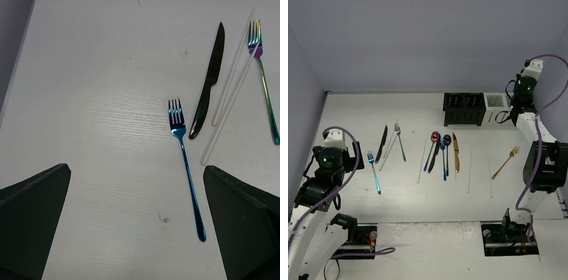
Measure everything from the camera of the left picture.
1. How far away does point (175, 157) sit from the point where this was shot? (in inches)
It's 13.8 inches away.
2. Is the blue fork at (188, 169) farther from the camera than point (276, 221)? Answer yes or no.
Yes.
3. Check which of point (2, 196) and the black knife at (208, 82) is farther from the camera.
The black knife at (208, 82) is more distant.
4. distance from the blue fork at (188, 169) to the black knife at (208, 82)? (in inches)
Looks like 5.8 inches.
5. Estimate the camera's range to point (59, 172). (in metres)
Close to 0.135 metres.
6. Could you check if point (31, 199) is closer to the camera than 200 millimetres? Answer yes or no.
Yes.
